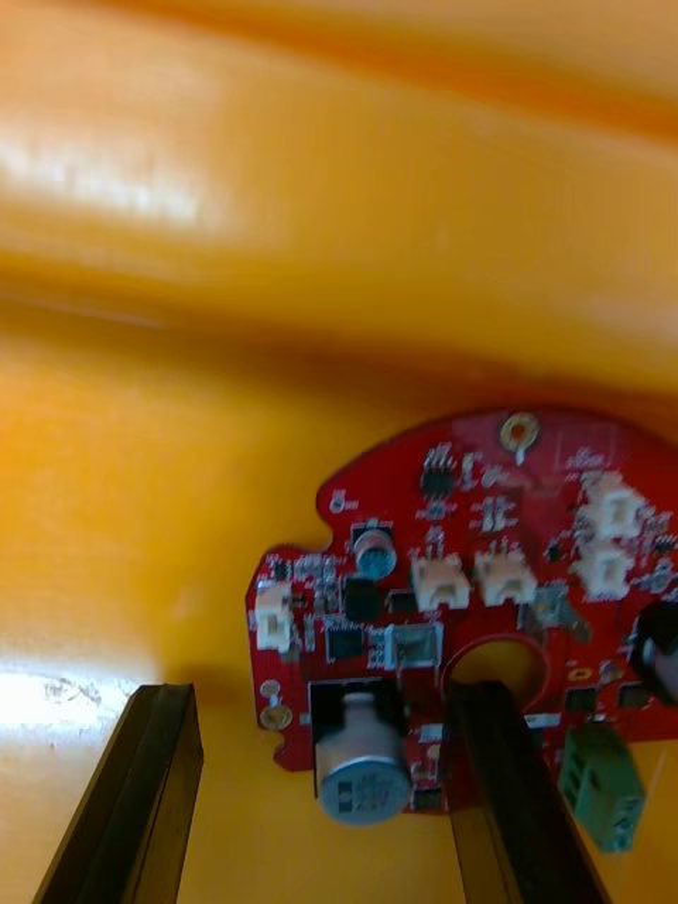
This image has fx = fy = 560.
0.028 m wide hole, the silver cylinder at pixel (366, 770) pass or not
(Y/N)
Y
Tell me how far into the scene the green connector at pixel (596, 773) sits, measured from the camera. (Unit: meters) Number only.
0.104
